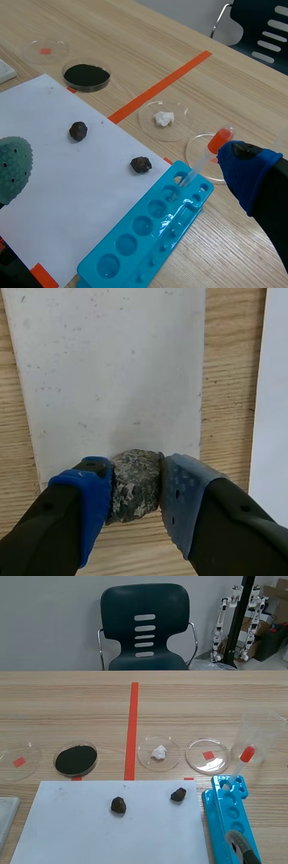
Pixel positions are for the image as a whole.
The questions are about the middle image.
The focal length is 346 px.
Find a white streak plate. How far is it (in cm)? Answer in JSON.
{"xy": [108, 359], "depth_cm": 10.8}
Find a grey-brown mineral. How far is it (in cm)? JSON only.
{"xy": [135, 483], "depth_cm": 13.8}
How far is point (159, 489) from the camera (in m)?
0.15
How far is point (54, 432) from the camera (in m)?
0.12
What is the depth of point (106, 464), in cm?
13.0
